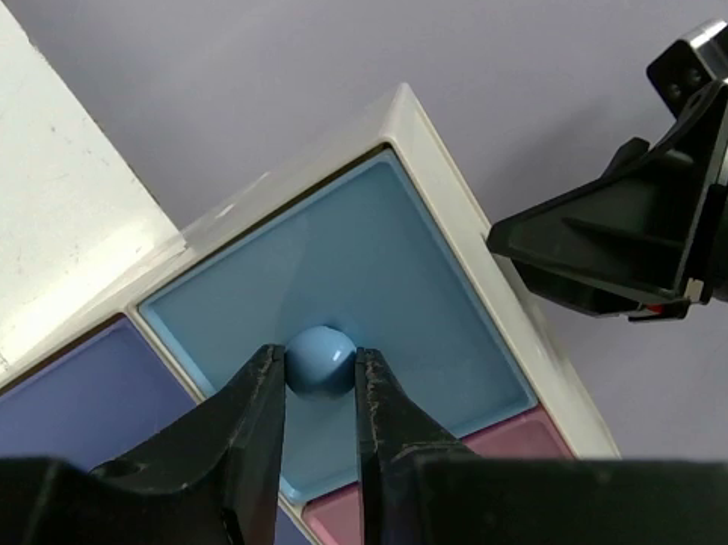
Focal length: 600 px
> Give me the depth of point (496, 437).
0.160 metres.
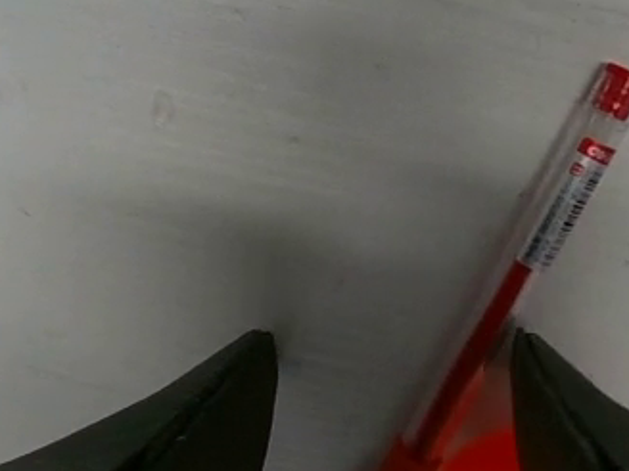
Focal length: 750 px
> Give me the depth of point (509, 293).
0.140 metres.
